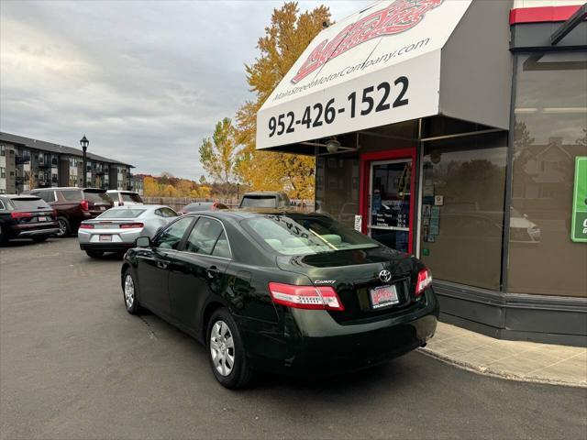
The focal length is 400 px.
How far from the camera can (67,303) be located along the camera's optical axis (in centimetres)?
629

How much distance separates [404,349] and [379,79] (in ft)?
10.5

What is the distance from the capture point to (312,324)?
288 centimetres

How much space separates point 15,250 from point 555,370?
45.5 feet

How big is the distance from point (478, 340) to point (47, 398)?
4503 mm

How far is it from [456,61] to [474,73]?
1.10ft

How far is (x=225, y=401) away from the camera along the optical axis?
328 cm

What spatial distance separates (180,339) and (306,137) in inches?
132

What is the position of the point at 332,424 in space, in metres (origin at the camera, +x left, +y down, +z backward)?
(-0.29, 1.50, -2.94)

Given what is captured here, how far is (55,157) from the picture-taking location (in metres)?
79.4

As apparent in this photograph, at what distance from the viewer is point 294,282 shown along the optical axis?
2.94m

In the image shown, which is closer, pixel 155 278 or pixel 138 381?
pixel 138 381

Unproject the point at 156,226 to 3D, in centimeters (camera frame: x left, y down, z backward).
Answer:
(374, 19, -1095)

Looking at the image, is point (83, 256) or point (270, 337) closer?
point (270, 337)

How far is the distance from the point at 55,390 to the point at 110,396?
526 millimetres

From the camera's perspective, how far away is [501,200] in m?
5.00

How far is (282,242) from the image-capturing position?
360cm

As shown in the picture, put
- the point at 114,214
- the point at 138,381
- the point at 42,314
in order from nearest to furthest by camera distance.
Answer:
the point at 138,381 → the point at 42,314 → the point at 114,214

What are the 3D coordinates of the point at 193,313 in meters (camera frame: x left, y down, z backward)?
(0.99, 0.92, -3.94)

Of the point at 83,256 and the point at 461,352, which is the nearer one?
the point at 461,352

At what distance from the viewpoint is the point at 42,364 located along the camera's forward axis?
4.00 m

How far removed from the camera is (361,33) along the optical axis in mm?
6336

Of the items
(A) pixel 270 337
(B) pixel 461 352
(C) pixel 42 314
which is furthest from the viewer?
(C) pixel 42 314
